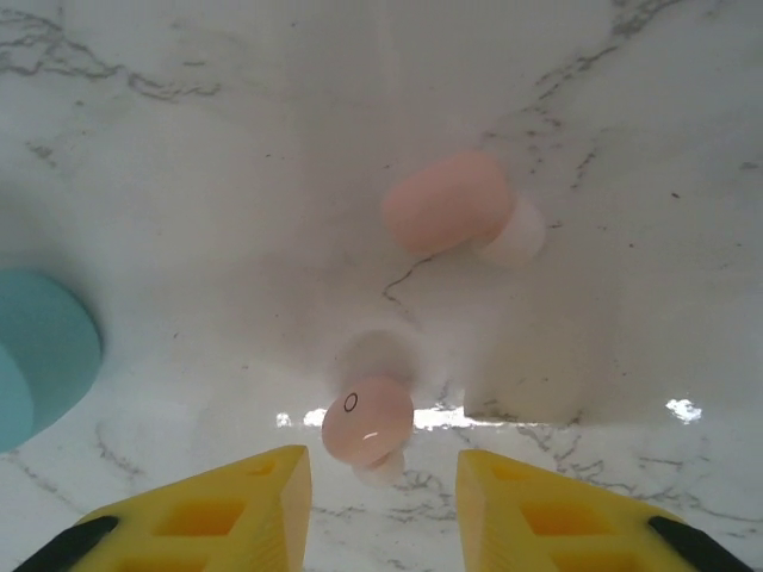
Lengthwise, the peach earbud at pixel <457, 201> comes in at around 2.7 centimetres.
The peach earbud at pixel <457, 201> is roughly 1.5 centimetres across.
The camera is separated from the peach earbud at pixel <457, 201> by 7.5 centimetres.
